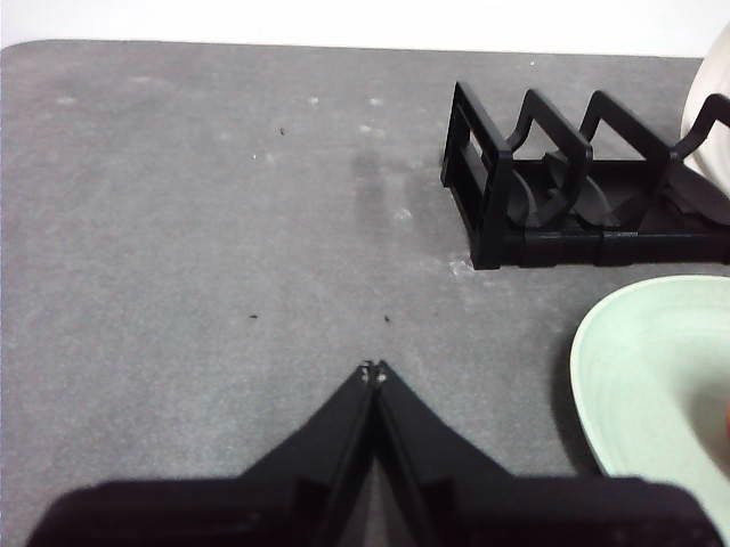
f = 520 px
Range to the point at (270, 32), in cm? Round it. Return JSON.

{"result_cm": 67}

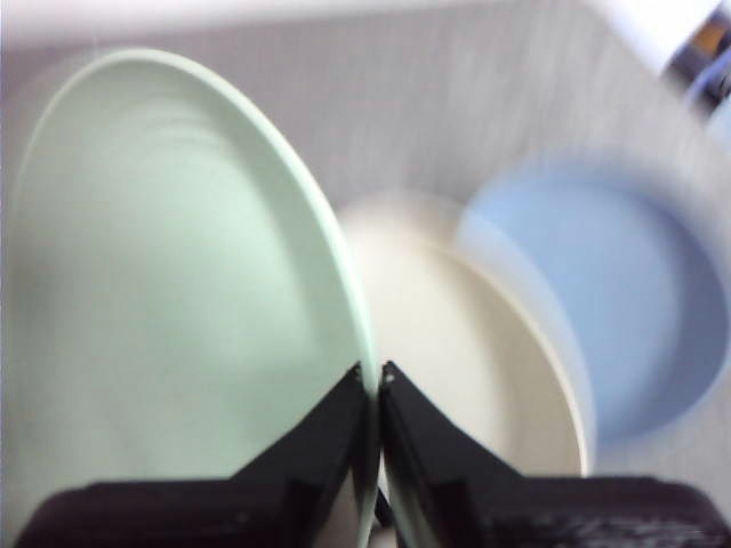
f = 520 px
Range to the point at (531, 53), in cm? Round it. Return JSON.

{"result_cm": 69}

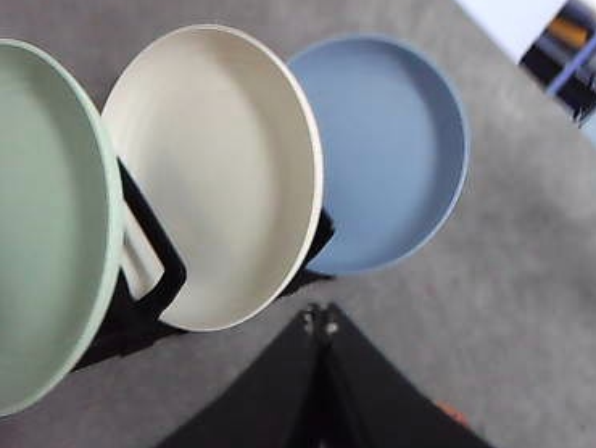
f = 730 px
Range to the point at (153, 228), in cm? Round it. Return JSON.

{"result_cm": 48}

